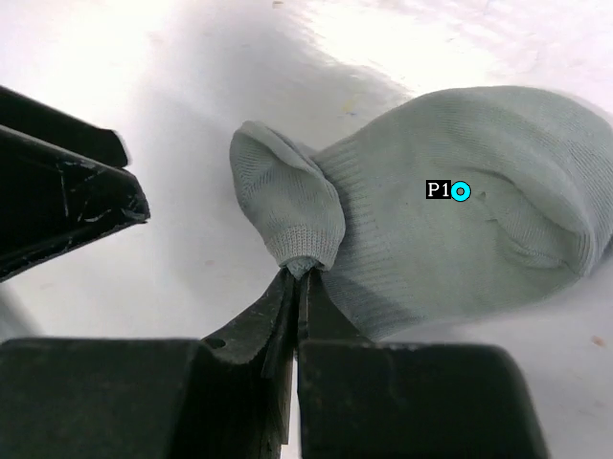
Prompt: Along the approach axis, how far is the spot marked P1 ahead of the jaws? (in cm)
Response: Looks like 1.1cm.

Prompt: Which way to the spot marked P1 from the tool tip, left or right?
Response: Easy: right.

